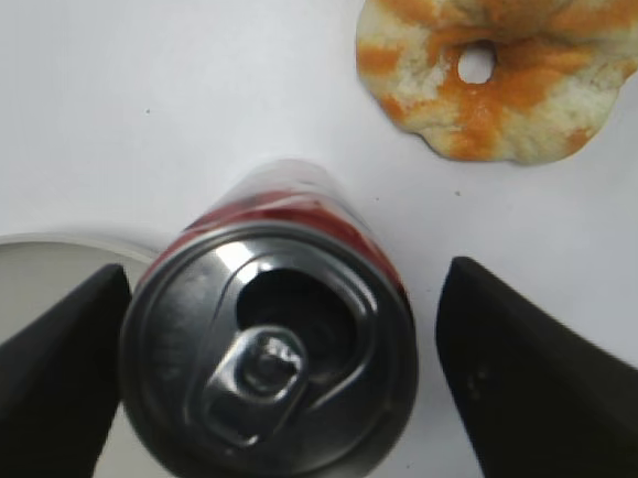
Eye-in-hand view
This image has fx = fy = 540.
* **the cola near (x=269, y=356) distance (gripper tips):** 3.3 cm
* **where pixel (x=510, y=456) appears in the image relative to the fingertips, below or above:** below
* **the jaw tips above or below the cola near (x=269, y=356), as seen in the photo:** above
